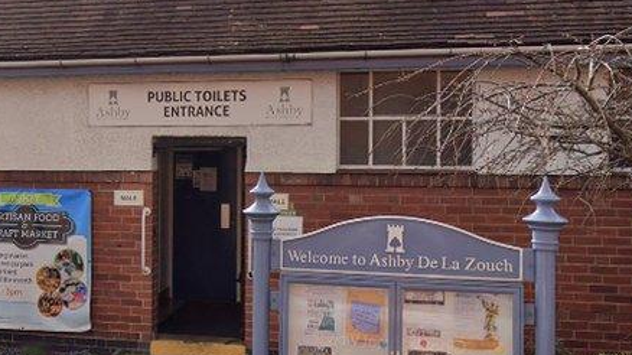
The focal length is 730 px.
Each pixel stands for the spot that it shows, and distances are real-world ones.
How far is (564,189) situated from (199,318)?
191 inches

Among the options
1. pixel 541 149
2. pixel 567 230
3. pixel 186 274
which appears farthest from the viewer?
pixel 186 274

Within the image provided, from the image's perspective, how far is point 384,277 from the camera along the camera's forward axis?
5.03m

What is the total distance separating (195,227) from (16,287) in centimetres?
265

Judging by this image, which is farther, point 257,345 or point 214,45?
point 214,45

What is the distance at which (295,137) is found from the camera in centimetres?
822

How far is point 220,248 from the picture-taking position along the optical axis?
1046 centimetres

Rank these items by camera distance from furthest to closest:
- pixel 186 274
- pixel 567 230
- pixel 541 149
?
pixel 186 274
pixel 567 230
pixel 541 149

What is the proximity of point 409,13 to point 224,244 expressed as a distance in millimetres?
4254

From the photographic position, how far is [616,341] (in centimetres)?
810

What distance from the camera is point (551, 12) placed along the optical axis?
26.5ft

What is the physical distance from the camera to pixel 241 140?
8877 mm

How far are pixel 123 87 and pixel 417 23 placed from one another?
3473mm

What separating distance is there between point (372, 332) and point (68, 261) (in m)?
4.89

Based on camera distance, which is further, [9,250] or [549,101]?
[9,250]

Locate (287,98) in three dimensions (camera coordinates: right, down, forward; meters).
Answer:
(-0.33, -0.89, 8.18)

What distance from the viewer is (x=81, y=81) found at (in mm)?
8459

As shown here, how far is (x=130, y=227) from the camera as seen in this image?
8.57m

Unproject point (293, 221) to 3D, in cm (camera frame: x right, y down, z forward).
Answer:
(-27, 48, 828)

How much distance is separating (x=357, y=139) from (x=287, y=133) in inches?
31.0

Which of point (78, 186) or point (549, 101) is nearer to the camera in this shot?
point (549, 101)

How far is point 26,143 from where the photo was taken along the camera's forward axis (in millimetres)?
8608

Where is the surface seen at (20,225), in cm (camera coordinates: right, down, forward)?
(-360, 59, 865)
